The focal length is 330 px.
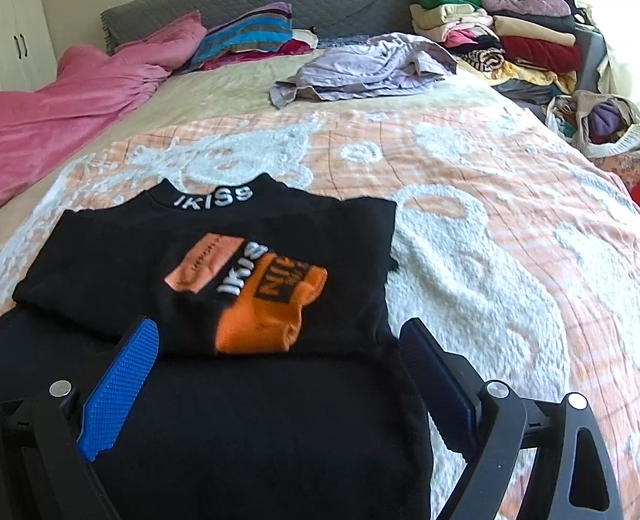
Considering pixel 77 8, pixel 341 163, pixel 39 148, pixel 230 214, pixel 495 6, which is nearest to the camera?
pixel 230 214

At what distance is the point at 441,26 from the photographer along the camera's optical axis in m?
1.198

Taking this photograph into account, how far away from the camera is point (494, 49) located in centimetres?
112.4

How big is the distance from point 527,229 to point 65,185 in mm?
726

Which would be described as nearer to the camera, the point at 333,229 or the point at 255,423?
the point at 255,423

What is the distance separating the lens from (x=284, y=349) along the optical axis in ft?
0.631

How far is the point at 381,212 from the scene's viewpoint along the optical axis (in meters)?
0.290

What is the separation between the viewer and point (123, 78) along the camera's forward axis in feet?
2.993

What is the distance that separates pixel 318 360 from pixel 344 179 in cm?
24.6

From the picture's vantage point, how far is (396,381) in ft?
0.573

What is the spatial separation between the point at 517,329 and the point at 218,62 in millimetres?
1707

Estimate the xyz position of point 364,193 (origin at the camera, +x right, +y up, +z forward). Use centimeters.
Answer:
(5.0, 7.4, 35.6)

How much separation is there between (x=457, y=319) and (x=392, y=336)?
0.191 feet

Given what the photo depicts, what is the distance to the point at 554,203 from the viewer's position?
309 mm

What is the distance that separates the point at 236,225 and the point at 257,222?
0.021 m

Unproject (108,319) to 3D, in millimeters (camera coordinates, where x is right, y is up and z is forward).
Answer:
(-161, -49, 208)

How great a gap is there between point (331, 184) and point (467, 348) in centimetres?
24.7

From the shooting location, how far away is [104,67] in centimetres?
92.9

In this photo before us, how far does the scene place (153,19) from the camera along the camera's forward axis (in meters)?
1.449

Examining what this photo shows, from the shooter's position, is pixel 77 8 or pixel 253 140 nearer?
pixel 253 140

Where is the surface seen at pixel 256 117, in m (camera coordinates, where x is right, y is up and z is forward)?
(-0.121, 0.282, 0.587)

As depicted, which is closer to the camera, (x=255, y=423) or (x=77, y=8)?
(x=255, y=423)

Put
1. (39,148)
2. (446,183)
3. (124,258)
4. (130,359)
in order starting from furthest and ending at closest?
1. (39,148)
2. (446,183)
3. (124,258)
4. (130,359)
